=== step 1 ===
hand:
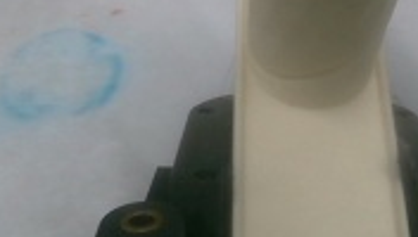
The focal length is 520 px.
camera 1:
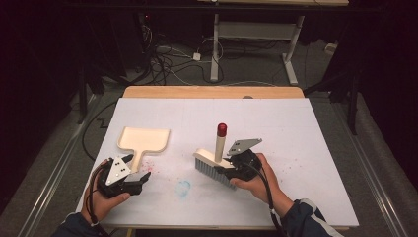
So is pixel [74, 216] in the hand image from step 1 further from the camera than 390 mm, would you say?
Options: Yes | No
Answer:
No
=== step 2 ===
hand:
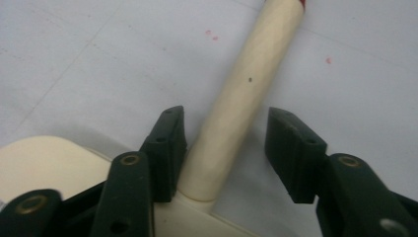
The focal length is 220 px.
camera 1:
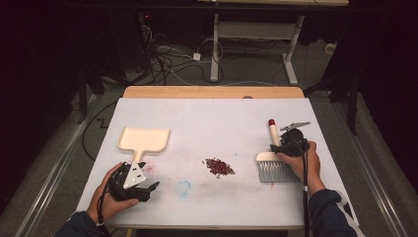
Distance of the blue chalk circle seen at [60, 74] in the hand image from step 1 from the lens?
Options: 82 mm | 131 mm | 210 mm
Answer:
210 mm
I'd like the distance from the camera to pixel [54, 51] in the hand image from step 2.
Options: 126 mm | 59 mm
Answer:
126 mm
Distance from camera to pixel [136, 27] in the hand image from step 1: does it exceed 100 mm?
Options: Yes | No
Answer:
Yes
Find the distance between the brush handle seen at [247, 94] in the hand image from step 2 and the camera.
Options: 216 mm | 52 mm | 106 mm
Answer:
106 mm
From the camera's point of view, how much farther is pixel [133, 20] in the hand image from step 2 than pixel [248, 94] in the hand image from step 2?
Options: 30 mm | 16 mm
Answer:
30 mm
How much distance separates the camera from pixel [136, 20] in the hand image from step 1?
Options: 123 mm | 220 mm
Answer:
220 mm
